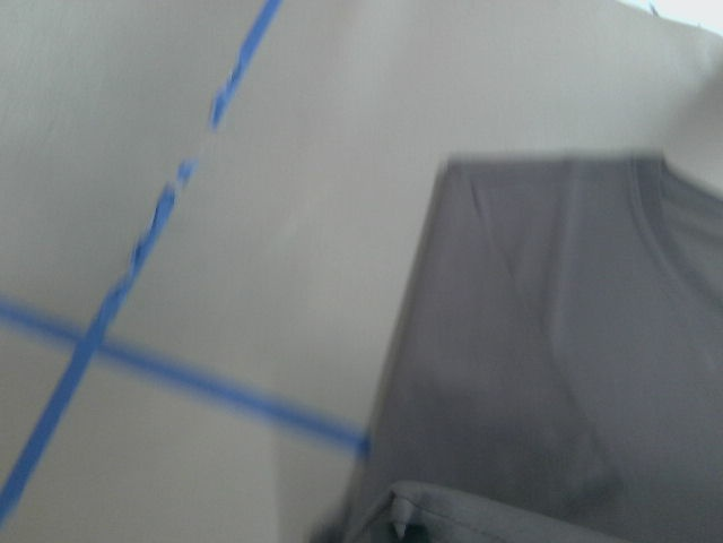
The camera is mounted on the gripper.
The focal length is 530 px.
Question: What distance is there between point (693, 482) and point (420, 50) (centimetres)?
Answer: Approximately 32.8 cm

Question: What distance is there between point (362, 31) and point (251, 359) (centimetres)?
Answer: Approximately 24.7 cm

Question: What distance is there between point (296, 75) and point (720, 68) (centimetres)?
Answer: Approximately 34.6 cm

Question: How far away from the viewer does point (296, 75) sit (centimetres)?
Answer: Approximately 35.5 cm

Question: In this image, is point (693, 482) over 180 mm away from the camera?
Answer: Yes

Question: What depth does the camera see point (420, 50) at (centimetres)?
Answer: Approximately 38.1 cm

